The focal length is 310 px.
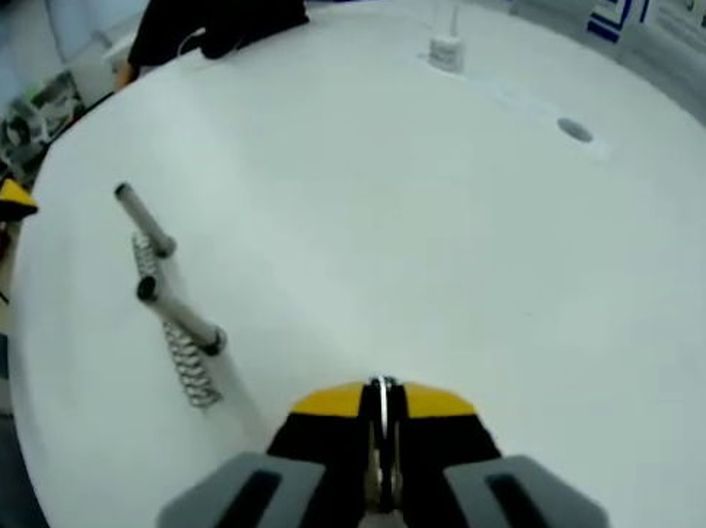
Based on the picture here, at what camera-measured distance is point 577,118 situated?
0.239 metres

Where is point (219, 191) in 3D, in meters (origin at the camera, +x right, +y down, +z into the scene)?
(-0.100, -0.051, 0.206)

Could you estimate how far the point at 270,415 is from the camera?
12.4cm

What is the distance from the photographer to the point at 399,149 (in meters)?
0.213

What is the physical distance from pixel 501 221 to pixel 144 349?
0.747ft

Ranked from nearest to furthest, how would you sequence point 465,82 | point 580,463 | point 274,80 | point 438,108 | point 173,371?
point 580,463
point 173,371
point 438,108
point 465,82
point 274,80

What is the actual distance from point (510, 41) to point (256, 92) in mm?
451

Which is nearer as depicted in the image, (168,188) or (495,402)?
(495,402)

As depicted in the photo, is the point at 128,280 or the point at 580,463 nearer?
the point at 580,463

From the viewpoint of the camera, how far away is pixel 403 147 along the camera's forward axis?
215 millimetres

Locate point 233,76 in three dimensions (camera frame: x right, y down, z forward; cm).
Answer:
(-17.0, -24.9, 33.7)

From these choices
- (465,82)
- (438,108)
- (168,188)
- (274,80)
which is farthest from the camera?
(274,80)

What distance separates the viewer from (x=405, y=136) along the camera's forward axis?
0.223 meters

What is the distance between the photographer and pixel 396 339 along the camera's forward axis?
0.139 meters

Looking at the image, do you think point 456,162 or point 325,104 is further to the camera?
point 325,104

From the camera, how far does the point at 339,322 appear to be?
0.481 feet

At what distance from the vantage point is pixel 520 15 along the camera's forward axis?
1070 millimetres

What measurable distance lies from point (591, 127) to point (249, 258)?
35.2 centimetres

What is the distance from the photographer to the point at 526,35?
1.407 ft

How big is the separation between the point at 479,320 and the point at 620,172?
21.8 centimetres

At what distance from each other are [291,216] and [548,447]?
7.47 inches

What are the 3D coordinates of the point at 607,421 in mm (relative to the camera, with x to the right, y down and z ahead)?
(124, 84, 99)

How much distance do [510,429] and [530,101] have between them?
0.315 metres
